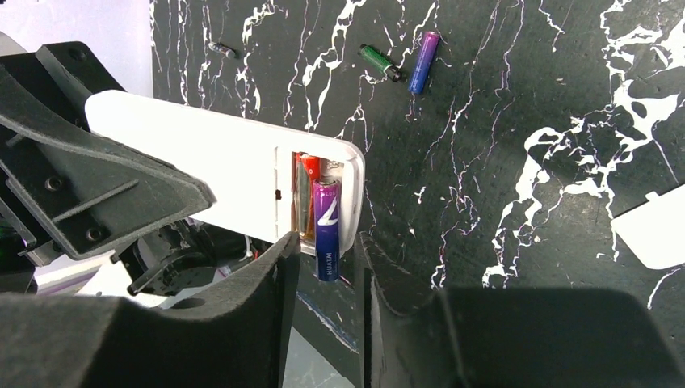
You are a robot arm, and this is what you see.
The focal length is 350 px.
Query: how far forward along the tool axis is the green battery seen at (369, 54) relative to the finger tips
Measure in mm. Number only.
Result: 184
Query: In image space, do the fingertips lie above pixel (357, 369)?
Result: yes
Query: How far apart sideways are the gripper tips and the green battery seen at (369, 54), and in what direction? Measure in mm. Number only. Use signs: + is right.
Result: 31
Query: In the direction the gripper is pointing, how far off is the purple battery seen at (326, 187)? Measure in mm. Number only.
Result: 7
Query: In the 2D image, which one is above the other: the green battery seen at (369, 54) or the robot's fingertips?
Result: the green battery seen at (369, 54)
